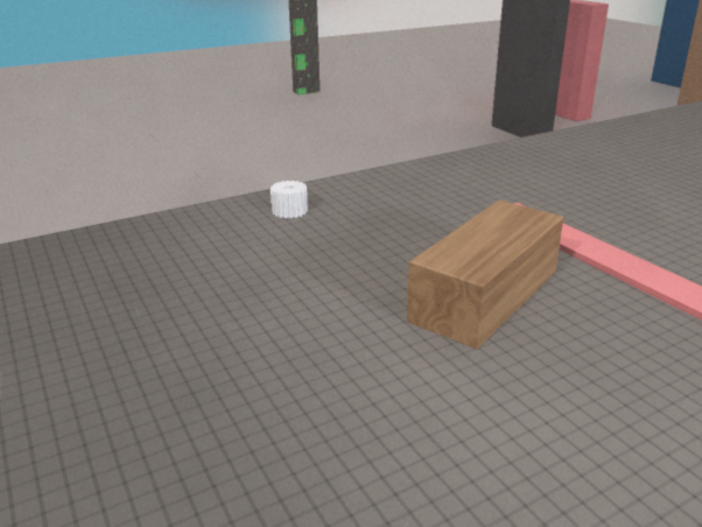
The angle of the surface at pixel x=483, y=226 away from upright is 90 deg.
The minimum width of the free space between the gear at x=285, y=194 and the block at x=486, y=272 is 0.165 m.
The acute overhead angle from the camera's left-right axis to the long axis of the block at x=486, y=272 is 52 deg.
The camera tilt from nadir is 62 deg.
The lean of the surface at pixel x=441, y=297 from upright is 0 deg.
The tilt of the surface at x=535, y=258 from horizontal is 90 deg.
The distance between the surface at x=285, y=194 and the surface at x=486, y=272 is 0.227 m.
